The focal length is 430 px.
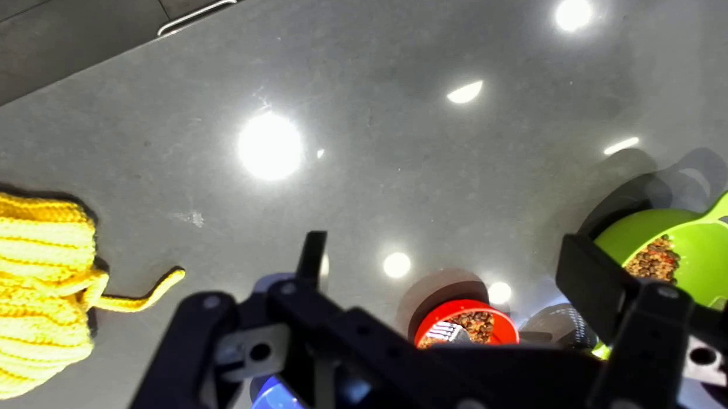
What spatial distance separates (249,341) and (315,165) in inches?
13.94

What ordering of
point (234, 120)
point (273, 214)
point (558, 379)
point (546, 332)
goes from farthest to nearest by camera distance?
point (546, 332), point (273, 214), point (234, 120), point (558, 379)

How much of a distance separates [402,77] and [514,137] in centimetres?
15.0

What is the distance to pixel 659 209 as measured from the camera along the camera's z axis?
54.0cm

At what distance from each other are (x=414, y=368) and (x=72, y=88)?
428 mm

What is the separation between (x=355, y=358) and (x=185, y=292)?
453mm

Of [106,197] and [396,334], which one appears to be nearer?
[396,334]

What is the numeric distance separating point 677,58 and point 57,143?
2.130 feet

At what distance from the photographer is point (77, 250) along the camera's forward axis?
1.399 ft

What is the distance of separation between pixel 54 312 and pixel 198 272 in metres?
0.138

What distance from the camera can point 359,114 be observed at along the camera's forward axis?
0.442 m

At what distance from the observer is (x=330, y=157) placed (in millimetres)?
454

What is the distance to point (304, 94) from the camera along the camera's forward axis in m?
0.423

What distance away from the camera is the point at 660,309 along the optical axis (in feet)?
0.348

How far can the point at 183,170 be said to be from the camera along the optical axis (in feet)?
1.414

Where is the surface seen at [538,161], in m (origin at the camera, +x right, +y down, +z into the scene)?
(0.205, -0.050, 0.505)

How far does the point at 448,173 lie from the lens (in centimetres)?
48.7

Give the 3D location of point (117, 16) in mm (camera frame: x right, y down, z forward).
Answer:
(-661, -504, 1162)

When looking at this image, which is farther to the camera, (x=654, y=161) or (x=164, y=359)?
(x=654, y=161)

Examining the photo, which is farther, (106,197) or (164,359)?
(106,197)

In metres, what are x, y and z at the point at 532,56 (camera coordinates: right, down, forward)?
(0.177, -0.156, 0.451)

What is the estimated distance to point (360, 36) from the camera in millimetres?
412

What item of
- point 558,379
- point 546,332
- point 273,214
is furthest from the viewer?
point 546,332
